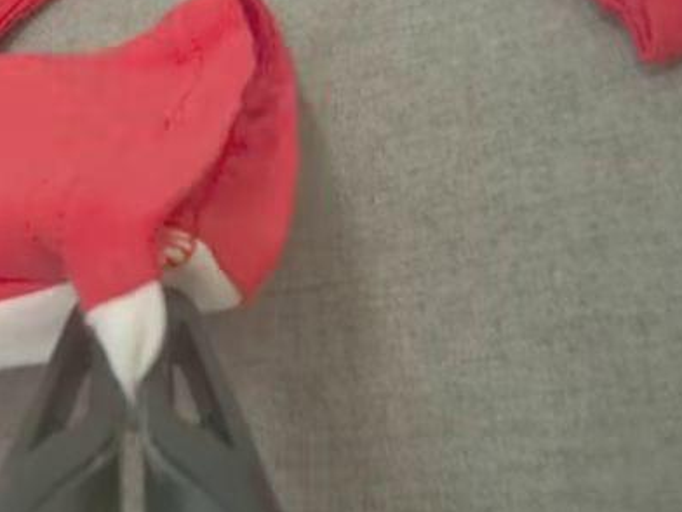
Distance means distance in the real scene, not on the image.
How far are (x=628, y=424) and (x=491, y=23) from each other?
98 mm

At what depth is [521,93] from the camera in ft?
0.614

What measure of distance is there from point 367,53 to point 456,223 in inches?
2.26

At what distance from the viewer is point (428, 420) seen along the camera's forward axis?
5.94 inches

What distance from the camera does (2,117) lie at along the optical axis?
0.219 m

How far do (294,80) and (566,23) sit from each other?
0.188 ft

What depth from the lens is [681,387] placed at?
14.4 cm

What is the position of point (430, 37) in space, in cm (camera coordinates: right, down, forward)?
(1.9, -5.0, 20.5)

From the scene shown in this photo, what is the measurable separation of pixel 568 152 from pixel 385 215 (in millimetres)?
35

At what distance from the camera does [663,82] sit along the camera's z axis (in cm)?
17.9

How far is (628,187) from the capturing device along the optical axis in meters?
0.167

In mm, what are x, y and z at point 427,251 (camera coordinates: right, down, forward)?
(16, -1, 171)

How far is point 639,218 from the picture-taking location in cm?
16.3

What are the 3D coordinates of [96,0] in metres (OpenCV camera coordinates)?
(-0.077, -0.082, 0.266)

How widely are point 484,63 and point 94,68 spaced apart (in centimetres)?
10.0

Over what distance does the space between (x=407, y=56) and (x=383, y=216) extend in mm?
46

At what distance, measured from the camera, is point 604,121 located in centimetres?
17.7

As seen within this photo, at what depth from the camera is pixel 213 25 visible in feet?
0.689
